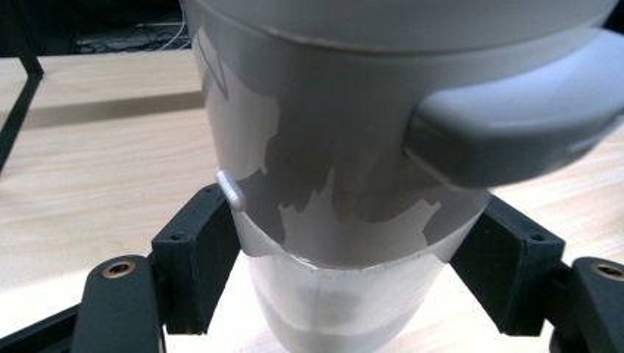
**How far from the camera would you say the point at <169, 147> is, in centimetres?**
That's 27.9 cm.

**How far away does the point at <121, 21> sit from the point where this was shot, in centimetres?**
180.7 cm.

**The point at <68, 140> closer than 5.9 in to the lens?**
No.

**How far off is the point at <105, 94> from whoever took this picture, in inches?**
Its depth is about 13.2 in.

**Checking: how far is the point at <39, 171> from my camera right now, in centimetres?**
About 24.4 cm.

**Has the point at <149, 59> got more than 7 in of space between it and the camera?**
Yes.

